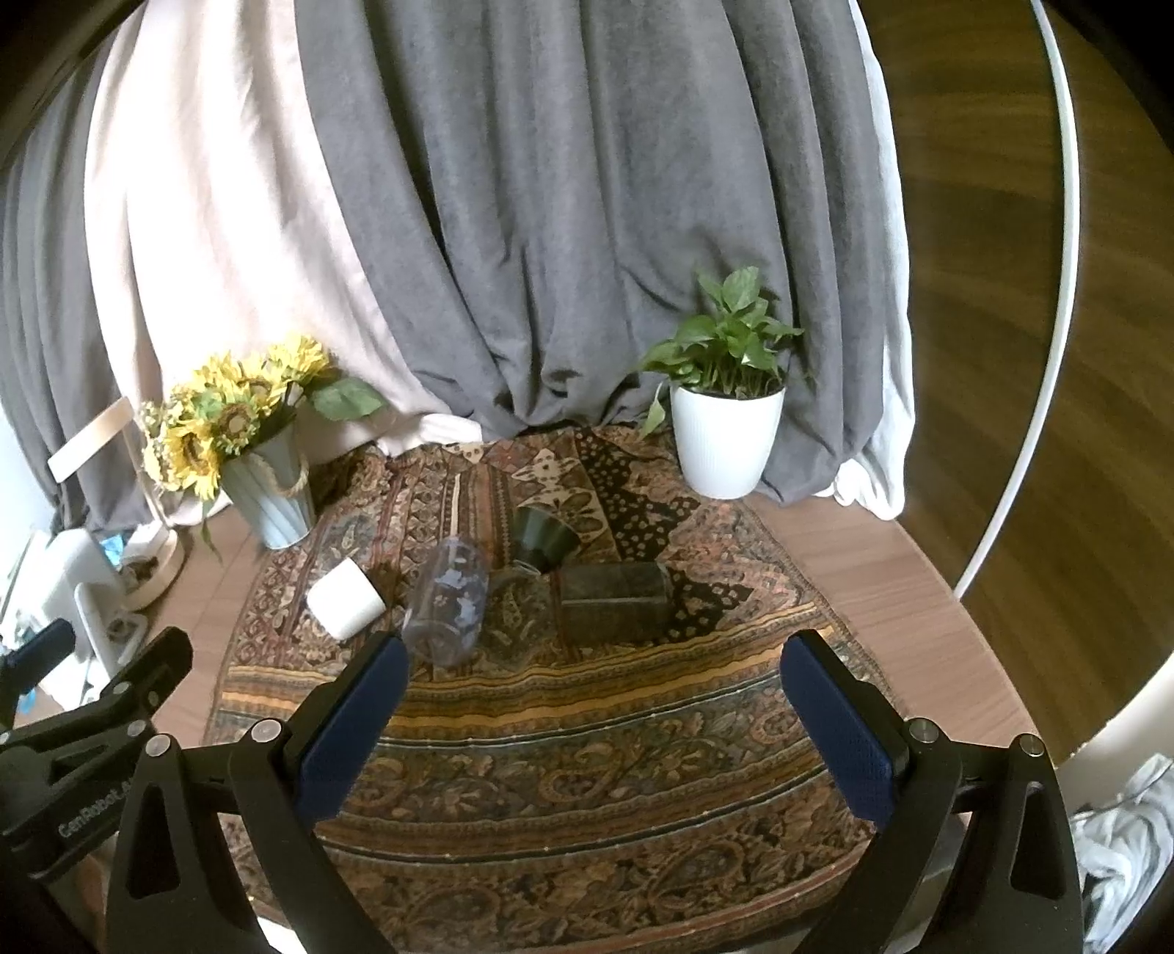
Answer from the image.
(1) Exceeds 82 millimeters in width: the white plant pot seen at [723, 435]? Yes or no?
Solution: Yes
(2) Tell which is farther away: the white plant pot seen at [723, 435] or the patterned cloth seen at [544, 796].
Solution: Of the pair the white plant pot seen at [723, 435] and the patterned cloth seen at [544, 796], the one farther out is the white plant pot.
